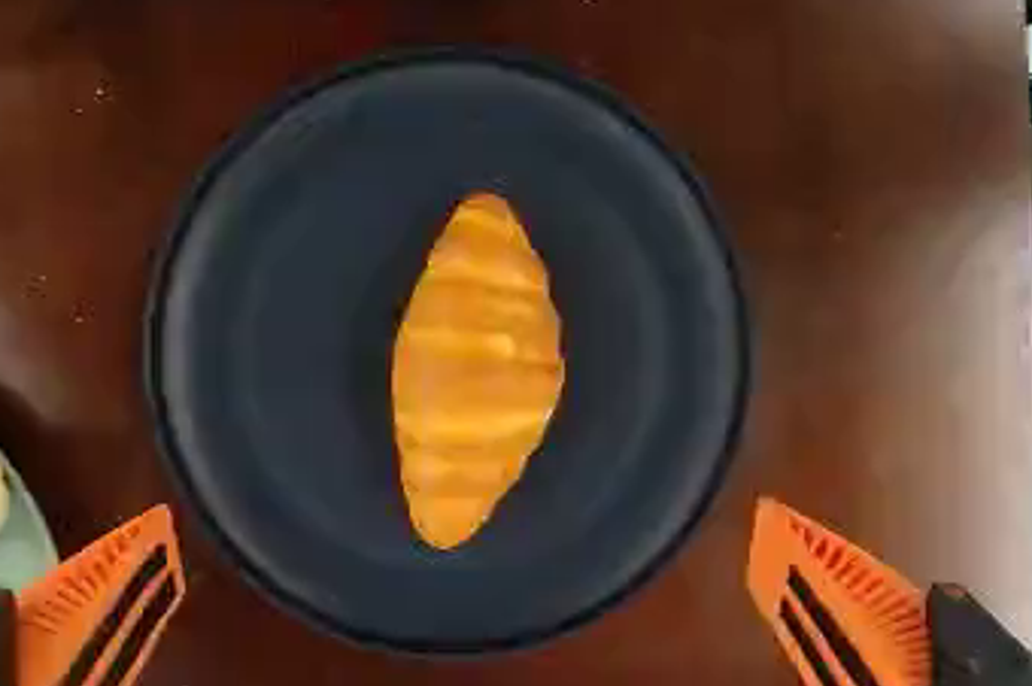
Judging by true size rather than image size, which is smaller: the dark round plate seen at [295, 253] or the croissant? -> The croissant
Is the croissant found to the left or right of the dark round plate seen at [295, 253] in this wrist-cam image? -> Right
